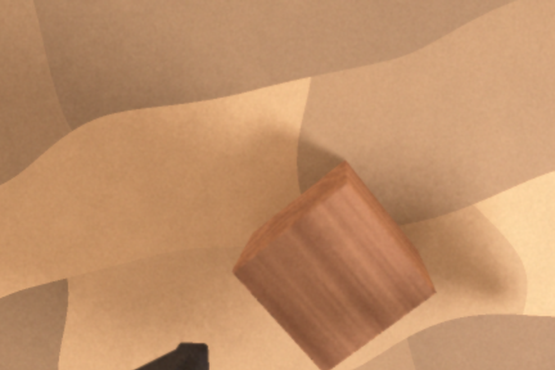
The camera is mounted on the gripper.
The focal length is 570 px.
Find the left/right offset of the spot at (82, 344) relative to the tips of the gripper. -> For the spot at (82, 344): 3 in to the left.
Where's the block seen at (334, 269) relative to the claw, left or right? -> Confirmed: left.
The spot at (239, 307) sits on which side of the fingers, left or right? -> Left, no doubt.
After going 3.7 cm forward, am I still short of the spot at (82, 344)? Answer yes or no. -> No
